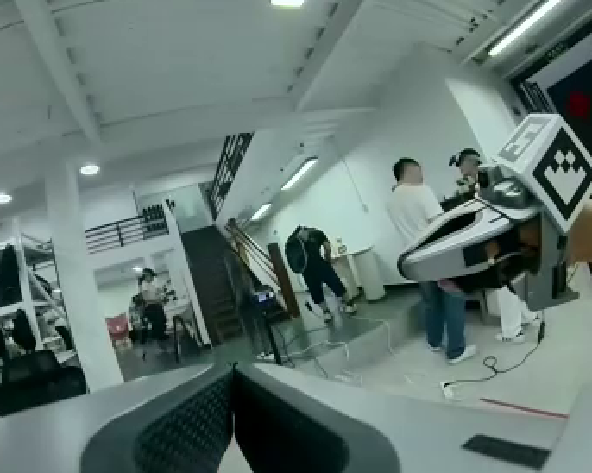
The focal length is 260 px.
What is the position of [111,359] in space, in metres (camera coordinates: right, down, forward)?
(-1.404, 1.013, 1.614)

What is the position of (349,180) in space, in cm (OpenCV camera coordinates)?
(88.0, -89.9, 427.5)

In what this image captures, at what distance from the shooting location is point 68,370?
997 millimetres

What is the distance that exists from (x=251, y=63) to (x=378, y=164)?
2.294 metres

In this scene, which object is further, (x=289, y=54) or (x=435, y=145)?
(x=435, y=145)

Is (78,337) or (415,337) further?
(415,337)

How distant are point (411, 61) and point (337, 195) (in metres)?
2.400

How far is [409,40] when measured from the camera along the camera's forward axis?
248.3 cm

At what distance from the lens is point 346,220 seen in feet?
15.060

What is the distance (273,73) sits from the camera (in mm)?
2307

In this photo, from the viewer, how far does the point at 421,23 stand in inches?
88.38

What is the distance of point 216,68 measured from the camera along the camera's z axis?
1.936 meters

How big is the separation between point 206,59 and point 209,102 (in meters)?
0.579

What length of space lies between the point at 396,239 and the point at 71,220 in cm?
392.3

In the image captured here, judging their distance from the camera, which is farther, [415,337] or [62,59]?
[415,337]

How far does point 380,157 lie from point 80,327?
13.026 feet

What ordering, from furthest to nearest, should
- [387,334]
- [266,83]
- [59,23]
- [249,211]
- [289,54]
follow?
[249,211], [387,334], [266,83], [289,54], [59,23]

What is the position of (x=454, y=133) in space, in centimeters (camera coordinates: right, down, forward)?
(175.5, -107.4, 265.4)

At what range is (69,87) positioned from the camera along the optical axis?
1177 mm

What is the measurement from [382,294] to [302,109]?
2817 millimetres

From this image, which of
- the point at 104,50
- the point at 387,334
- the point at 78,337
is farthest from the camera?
the point at 387,334

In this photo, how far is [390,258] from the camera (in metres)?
3.955

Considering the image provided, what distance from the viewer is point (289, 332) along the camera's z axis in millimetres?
3598
